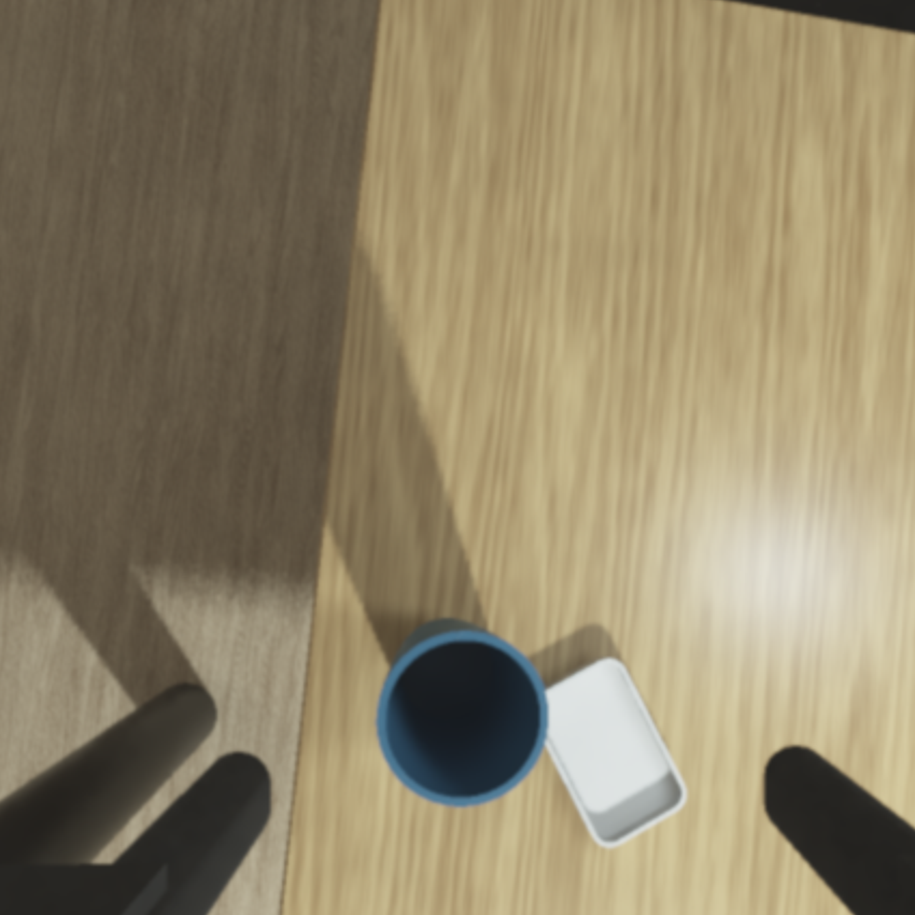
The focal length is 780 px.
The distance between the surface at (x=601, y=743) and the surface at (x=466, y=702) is 7 cm.
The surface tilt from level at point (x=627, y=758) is 0°.
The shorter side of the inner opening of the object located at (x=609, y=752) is 5 cm.
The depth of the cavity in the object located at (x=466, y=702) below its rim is 10 cm.
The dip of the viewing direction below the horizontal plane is 83°.
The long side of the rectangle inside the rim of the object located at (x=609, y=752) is 8 cm.
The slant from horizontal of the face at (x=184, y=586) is 0°.
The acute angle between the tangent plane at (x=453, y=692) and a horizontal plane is 0°.
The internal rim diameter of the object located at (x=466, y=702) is 6 cm.
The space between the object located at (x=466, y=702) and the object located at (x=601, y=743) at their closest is 2 cm.
